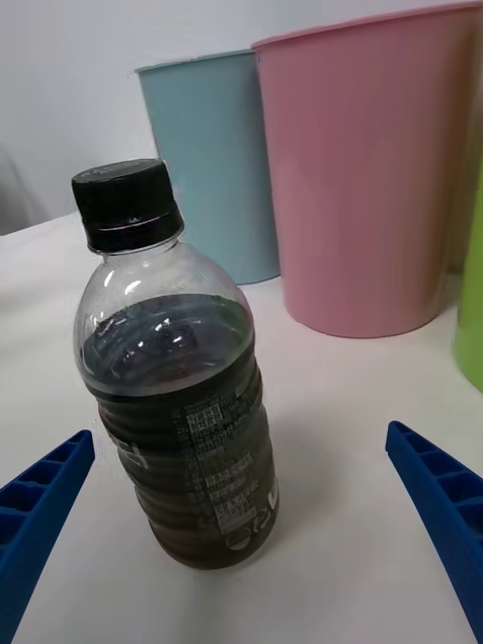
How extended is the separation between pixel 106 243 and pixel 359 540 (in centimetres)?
18.4

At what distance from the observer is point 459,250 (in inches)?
15.30

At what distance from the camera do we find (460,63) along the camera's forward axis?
0.770ft

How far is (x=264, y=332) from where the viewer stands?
1.208 feet

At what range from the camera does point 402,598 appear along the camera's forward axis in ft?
0.569

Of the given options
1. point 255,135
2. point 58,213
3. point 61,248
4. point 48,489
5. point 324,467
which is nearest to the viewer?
point 48,489

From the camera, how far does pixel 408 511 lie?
0.207 meters

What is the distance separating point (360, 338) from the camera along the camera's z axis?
0.341 meters

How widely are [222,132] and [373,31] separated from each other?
16.5 cm

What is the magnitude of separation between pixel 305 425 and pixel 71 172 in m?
0.954

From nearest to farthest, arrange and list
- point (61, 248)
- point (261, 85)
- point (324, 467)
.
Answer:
point (324, 467)
point (261, 85)
point (61, 248)

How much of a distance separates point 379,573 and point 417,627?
0.024 metres

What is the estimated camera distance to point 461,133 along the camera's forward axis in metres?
0.263

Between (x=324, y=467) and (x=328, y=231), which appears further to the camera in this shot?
(x=328, y=231)

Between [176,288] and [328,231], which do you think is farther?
[328,231]

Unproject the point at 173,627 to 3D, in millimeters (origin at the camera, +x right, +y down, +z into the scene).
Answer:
(-31, 137, 175)

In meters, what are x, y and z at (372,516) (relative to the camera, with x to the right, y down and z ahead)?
(0.068, 0.102, 0.207)

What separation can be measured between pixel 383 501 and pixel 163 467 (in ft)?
0.426

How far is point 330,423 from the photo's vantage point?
265 millimetres

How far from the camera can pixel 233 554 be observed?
0.615ft

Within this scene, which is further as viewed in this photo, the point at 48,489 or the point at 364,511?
the point at 364,511

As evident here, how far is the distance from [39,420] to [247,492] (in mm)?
206

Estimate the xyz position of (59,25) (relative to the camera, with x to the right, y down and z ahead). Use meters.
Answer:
(-0.335, -0.545, 0.725)
